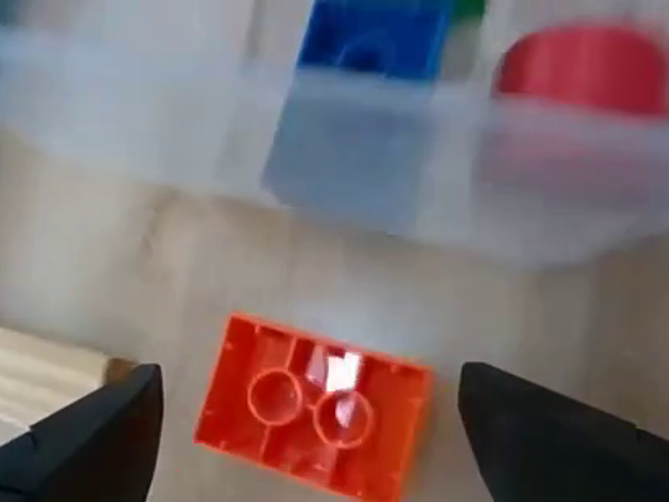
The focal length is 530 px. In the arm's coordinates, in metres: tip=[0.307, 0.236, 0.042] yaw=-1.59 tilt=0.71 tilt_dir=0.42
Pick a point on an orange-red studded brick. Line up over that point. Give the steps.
Orange-red studded brick: pixel (310, 411)
Where the gripper would land: (327, 395)
Error right in the picture ≈ -0.004 m
Error up in the picture ≈ -0.003 m
Picture right, in the arm's axes = (cos(yaw), sin(yaw)) = (cos(-1.59), sin(-1.59)) = (-0.019, -1.000)
Picture up, in the arm's axes = (-sin(yaw), cos(yaw)) = (1.000, -0.019)
Move = error right × picture right + error up × picture up = -0.004 × (-0.019, -1.000) + (-0.003) × (1.000, -0.019) = (-0.003, 0.004) m
New position = tip + move = (0.307, 0.236) + (-0.003, 0.004) = (0.304, 0.240) m
Length of the move = √((-0.003)² + 0.004²) = 0.005 m
Lined up already (within 0.02 m)? 0.005 < 0.02, so yes
